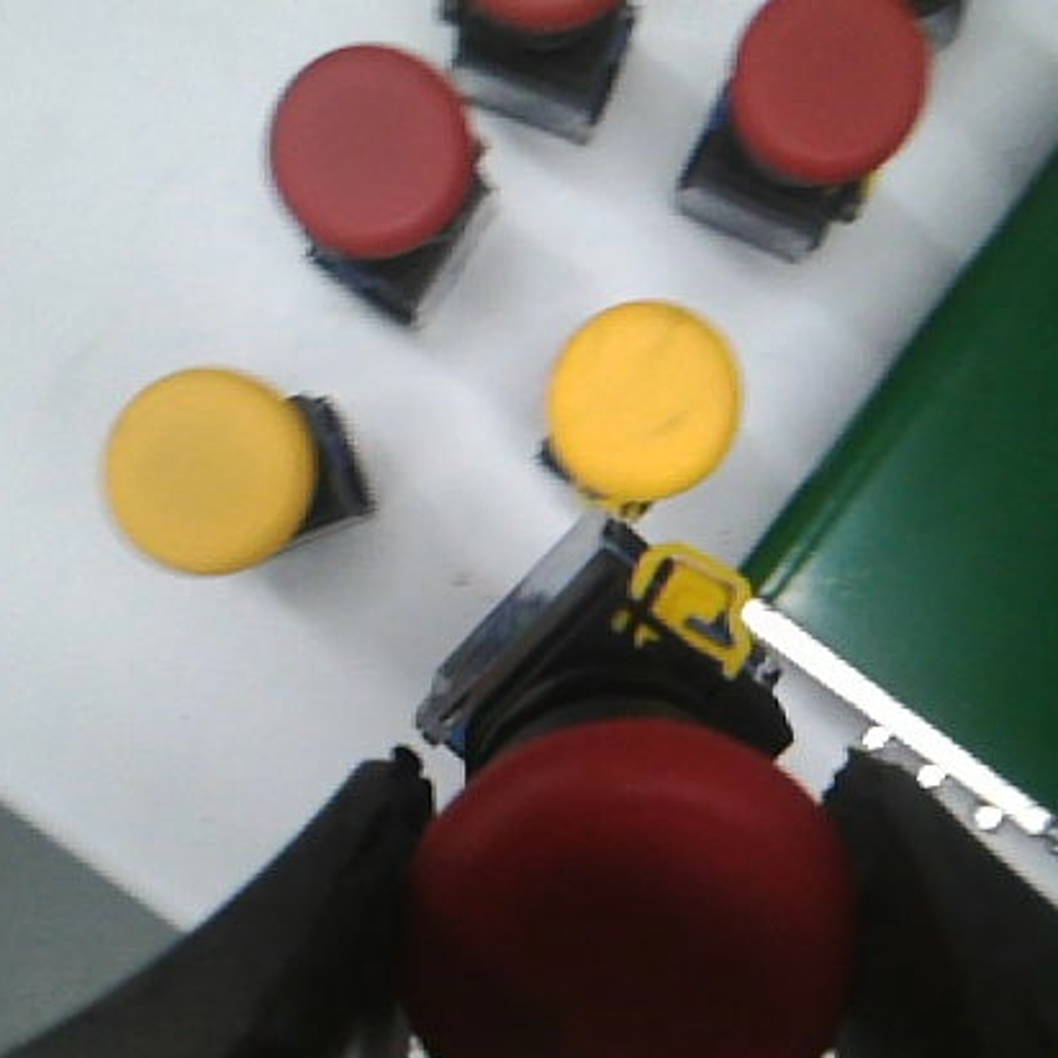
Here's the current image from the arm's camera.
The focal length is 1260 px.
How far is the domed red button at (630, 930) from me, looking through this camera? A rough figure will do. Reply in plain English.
From where the picture was taken, the domed red button at (630, 930) is about 4 inches away.

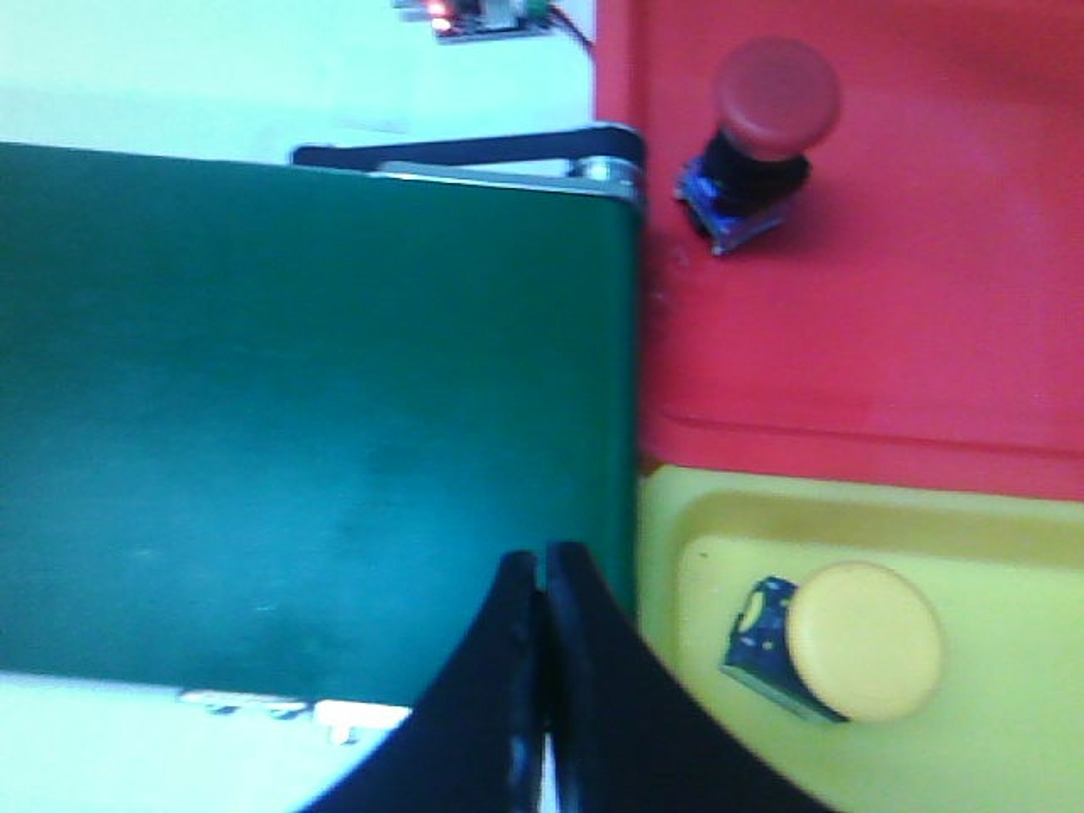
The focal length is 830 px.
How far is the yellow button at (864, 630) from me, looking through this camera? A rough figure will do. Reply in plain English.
From where the picture was taken, the yellow button at (864, 630) is about 8 inches away.

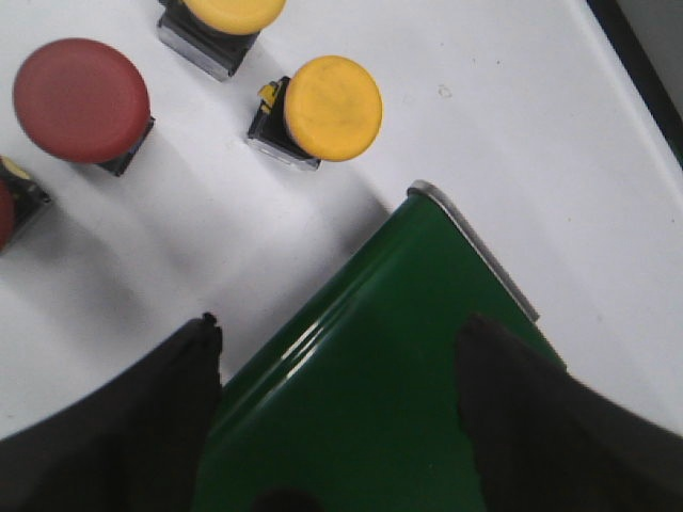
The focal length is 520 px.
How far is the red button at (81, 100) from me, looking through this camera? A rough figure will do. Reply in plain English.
From where the picture was taken, the red button at (81, 100) is about 6 inches away.

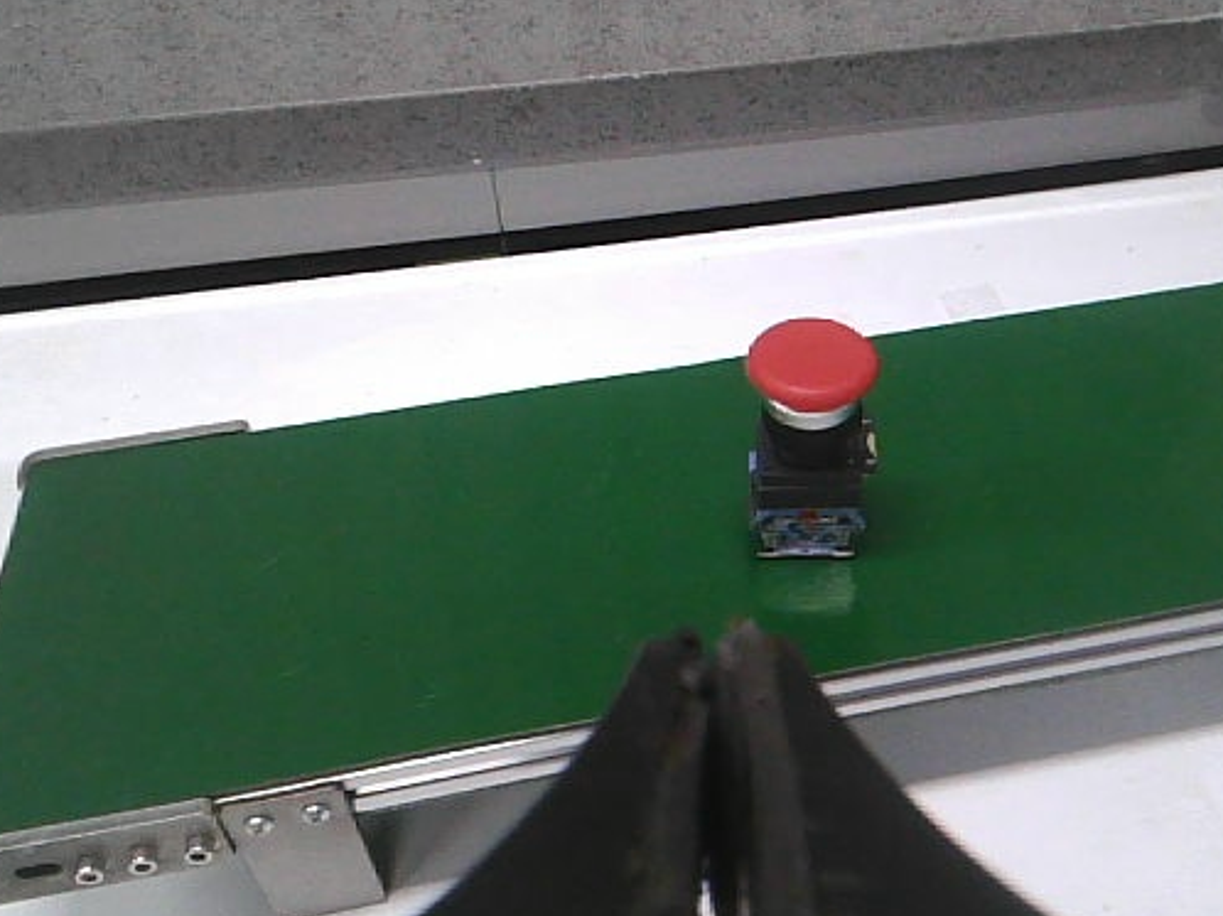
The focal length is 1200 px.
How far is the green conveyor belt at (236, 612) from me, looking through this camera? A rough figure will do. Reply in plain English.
From where the picture was taken, the green conveyor belt at (236, 612) is about 15 inches away.

